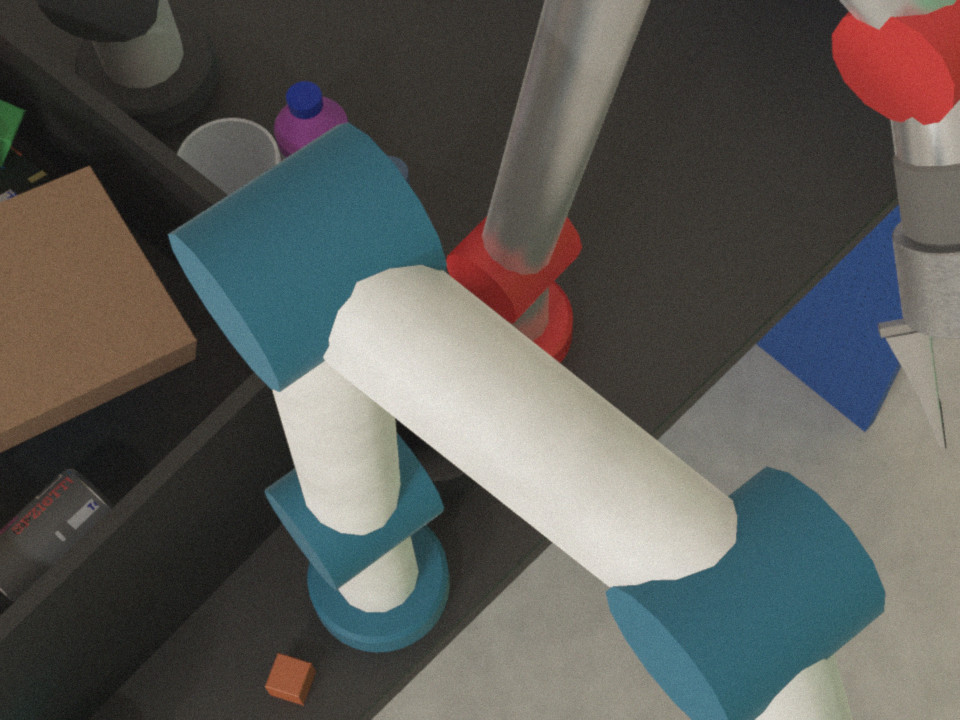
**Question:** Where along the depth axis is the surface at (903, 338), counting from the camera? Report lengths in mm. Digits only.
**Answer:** 873

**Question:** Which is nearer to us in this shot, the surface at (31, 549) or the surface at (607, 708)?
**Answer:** surface at (31, 549)

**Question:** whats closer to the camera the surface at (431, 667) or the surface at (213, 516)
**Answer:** surface at (213, 516)

